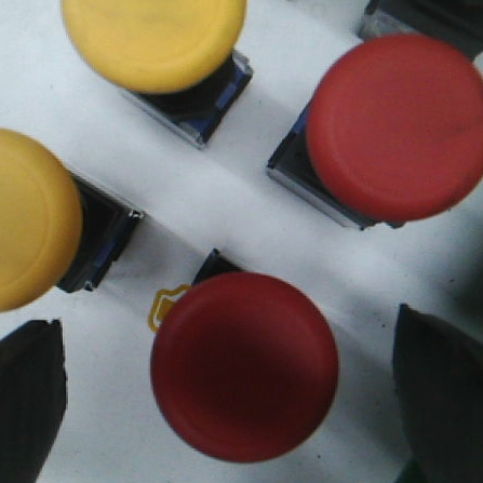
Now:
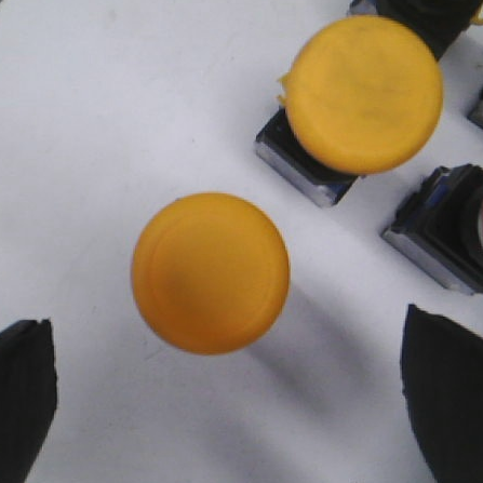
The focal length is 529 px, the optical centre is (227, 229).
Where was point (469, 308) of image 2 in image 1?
[372, 247]
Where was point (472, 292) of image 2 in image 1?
[361, 227]
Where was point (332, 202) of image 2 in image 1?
[200, 140]
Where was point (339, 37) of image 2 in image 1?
out of view
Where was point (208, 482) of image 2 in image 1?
[100, 455]
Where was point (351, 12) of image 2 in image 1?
out of view
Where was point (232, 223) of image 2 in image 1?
out of view
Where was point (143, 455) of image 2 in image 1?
hidden
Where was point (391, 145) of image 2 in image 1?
[183, 54]
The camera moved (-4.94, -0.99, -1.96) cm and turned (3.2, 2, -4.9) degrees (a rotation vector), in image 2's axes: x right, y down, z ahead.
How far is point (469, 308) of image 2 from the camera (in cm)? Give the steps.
In image 1: (372, 247)
Lens distortion: small
Corrected for the turn = (372, 247) rotated by (-3.2, -2, 4.9) degrees = (350, 288)
Parallax in x = 350 − 469 = -119 px
Pixels from centre = 350 − 227 = 123 px
Depth = (focal length × move right − pixels from centre × move ahead) ÷ parallax = (529 × (-4.94) − 123 × (-1.96)) ÷ (-119) = (-2613.26 − (-241.08)) ÷ (-119) = -2372.18 ÷ (-119) = 19.9 cm
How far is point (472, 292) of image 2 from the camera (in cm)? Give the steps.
In image 1: (361, 227)
Lens distortion: small
Corrected for the turn = (361, 227) rotated by (-3.2, -2, 4.9) degrees = (340, 267)
Parallax in x = 340 − 472 = -132 px
Pixels from centre = 340 − 227 = 113 px
Depth = (focal length × move right − pixels from centre × move ahead) ÷ parallax = (529 × (-4.94) − 113 × (-1.96)) ÷ (-132) = (-2613.26 − (-221.48)) ÷ (-132) = -2391.78 ÷ (-132) = 18.1 cm
